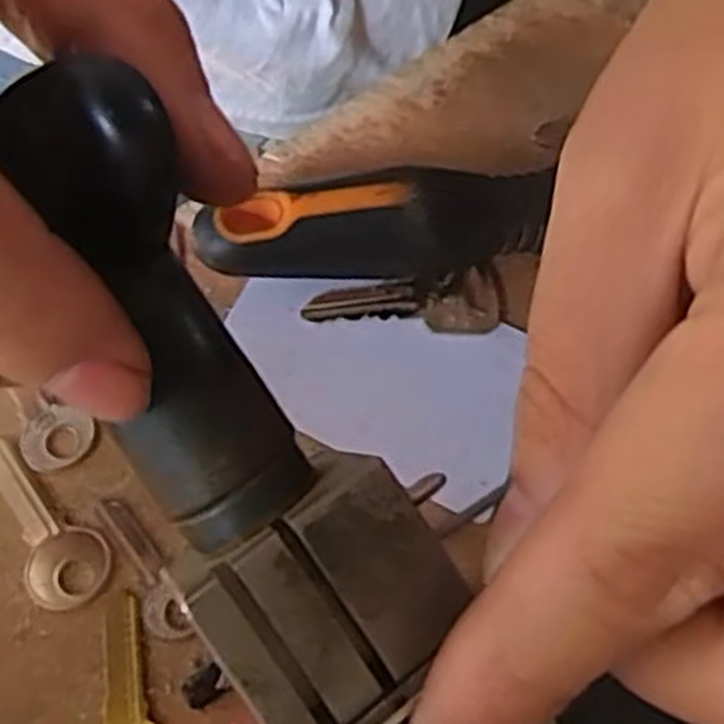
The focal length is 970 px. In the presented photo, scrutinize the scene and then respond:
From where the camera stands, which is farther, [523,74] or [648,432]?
[523,74]

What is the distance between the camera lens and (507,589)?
0.105 m

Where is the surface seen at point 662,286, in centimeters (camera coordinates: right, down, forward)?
(3.3, -0.8, 10.9)

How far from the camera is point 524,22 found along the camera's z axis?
0.304 meters

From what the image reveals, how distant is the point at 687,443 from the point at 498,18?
0.805ft

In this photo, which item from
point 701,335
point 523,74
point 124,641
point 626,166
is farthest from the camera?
point 523,74

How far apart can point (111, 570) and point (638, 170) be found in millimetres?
177

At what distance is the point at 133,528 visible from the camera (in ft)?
0.796

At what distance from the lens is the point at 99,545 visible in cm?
24.1

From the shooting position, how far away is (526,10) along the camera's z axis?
0.306 m

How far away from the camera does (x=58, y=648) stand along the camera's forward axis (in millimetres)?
234

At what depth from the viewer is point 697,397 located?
0.288 ft

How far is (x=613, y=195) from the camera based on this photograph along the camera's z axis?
0.110 metres

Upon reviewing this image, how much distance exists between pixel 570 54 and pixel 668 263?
21.3cm

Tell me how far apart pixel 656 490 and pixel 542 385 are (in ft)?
0.091

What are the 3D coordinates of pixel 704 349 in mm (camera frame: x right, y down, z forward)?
(30, -1, 88)

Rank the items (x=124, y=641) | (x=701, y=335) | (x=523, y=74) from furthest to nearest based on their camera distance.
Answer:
(x=523, y=74) → (x=124, y=641) → (x=701, y=335)

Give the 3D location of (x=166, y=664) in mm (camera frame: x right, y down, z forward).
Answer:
(-47, 72, 235)

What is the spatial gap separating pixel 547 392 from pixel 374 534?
1.06 inches

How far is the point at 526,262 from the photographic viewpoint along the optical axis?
273 mm

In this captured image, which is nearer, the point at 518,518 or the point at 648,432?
the point at 648,432

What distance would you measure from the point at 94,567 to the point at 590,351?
0.165 metres

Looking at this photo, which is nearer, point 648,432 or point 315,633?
point 648,432
